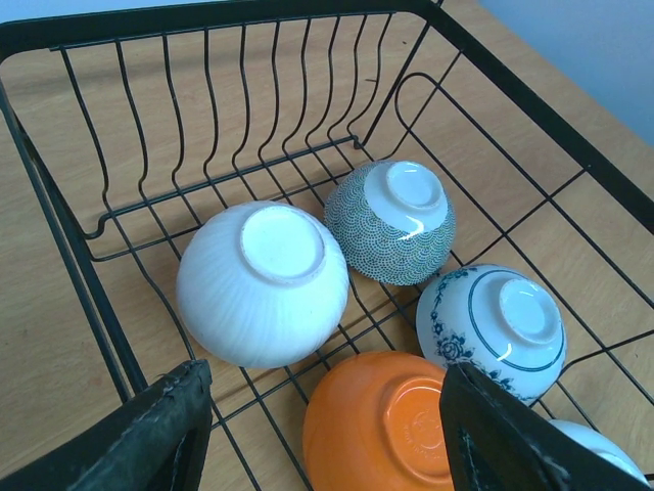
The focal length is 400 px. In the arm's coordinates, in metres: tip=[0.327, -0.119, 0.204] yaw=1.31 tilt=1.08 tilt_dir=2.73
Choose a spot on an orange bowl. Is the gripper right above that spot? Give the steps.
Orange bowl: at (373, 432)
Where the gripper would land: (243, 465)
Error right in the picture ~ 0.061 m
Error up in the picture ~ 0.013 m
Picture right, in the arm's axes = (cos(yaw), sin(yaw)) = (cos(1.31), sin(1.31)) = (0.258, 0.966)
Picture up, in the arm's axes = (-sin(yaw), cos(yaw)) = (-0.966, 0.258)
Move = error right * picture right + error up * picture up = 0.061 * (0.258, 0.966) + 0.013 * (-0.966, 0.258) = (0.003, 0.062) m
New position = tip + move = (0.327, -0.119) + (0.003, 0.062) = (0.330, -0.057) m
Distance to move = sqrt(0.003**2 + 0.062**2) = 0.062 m
Lined up (within 0.02 m)? 0.062 >= 0.02, so no
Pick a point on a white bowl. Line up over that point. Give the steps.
White bowl: at (262, 276)
Where the gripper would land: (243, 465)
Error right in the picture ~ -0.009 m, ignoring height (the point only appears right of the landing spot because of the viewpoint)
Error up in the picture ~ 0.089 m
Picture right, in the arm's axes = (cos(yaw), sin(yaw)) = (cos(1.31), sin(1.31)) = (0.258, 0.966)
Picture up, in the arm's axes = (-sin(yaw), cos(yaw)) = (-0.966, 0.258)
Move = error right * picture right + error up * picture up = -0.009 * (0.258, 0.966) + 0.089 * (-0.966, 0.258) = (-0.088, 0.014) m
New position = tip + move = (0.327, -0.119) + (-0.088, 0.014) = (0.239, -0.105) m
Distance to move = sqrt((-0.088)**2 + 0.014**2) = 0.089 m
Already lined up (within 0.02 m)? 0.089 >= 0.02, so no
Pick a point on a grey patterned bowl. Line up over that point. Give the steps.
Grey patterned bowl: at (389, 215)
Where the gripper would land: (243, 465)
Error right in the picture ~ 0.081 m
Error up in the picture ~ 0.162 m
Picture right, in the arm's axes = (cos(yaw), sin(yaw)) = (cos(1.31), sin(1.31)) = (0.258, 0.966)
Picture up, in the arm's axes = (-sin(yaw), cos(yaw)) = (-0.966, 0.258)
Move = error right * picture right + error up * picture up = 0.081 * (0.258, 0.966) + 0.162 * (-0.966, 0.258) = (-0.136, 0.120) m
New position = tip + move = (0.327, -0.119) + (-0.136, 0.120) = (0.191, 0.001) m
Distance to move = sqrt((-0.136)**2 + 0.120**2) = 0.181 m
Already lined up (within 0.02 m)? 0.181 >= 0.02, so no
